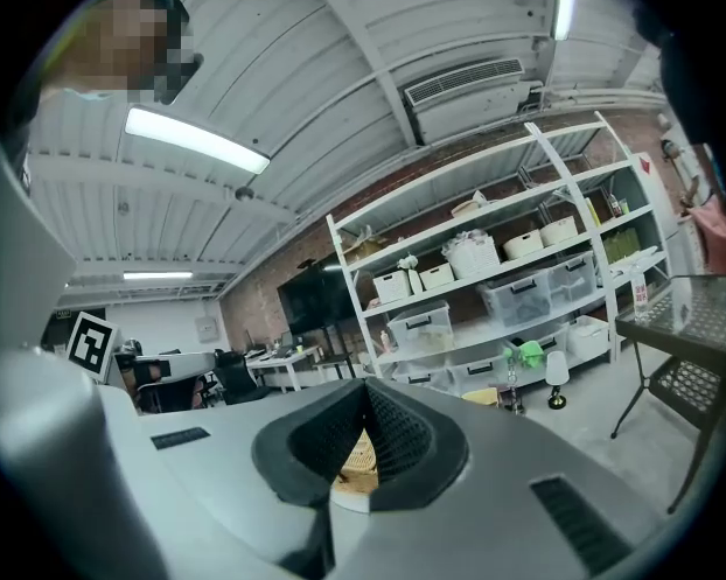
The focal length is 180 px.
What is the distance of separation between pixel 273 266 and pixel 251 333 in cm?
163.2

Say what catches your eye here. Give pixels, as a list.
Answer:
- wicker tray (358, 460)

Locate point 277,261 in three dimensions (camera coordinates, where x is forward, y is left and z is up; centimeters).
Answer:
(292.2, 150.6, 49.6)

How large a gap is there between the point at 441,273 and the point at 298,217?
2223 millimetres

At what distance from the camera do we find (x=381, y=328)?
2116mm

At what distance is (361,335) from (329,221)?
1.419 meters

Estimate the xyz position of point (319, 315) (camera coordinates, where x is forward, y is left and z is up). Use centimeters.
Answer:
(194.7, 49.2, -28.9)

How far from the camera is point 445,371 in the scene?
1.123 metres

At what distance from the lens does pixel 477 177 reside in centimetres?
134.6

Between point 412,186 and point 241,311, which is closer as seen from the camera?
point 412,186

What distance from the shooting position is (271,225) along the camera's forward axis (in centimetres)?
278.1

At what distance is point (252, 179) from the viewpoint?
173.1cm

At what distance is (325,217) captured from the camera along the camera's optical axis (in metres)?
2.439

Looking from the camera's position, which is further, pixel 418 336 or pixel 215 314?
pixel 215 314

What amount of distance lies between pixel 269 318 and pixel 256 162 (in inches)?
102.69

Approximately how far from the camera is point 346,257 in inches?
61.39

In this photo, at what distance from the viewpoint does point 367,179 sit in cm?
198.6
